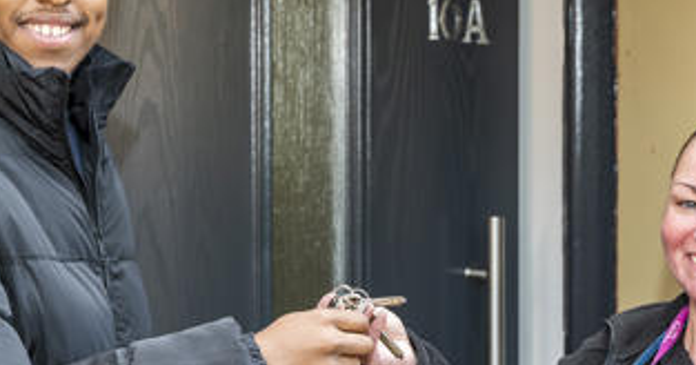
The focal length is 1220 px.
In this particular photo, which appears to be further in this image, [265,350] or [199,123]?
[199,123]

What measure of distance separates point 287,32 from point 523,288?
720 mm

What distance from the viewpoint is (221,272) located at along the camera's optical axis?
7.38 feet

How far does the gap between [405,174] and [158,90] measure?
0.51 m

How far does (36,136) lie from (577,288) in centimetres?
136

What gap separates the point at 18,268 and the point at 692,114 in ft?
4.59

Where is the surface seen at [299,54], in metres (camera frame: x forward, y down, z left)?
(2.34, -0.24, 0.09)

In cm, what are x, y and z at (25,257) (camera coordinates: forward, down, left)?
(136, 8, 36)

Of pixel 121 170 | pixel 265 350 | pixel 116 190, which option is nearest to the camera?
pixel 265 350

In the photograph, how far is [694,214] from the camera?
1707 millimetres

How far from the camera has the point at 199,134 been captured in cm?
224

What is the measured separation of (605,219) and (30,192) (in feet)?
4.66

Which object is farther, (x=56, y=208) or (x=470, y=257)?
(x=470, y=257)

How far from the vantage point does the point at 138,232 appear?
221 cm

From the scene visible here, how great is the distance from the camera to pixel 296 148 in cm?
235

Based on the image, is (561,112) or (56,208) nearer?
(56,208)

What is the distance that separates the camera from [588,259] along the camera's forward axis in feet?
8.22

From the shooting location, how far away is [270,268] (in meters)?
2.29

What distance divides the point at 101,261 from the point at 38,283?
0.49 ft

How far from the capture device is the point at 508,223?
2496mm

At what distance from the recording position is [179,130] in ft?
7.31

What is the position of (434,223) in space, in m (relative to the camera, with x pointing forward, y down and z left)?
(2.43, 0.08, -0.17)

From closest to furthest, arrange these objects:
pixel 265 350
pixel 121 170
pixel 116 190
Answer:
pixel 265 350, pixel 116 190, pixel 121 170
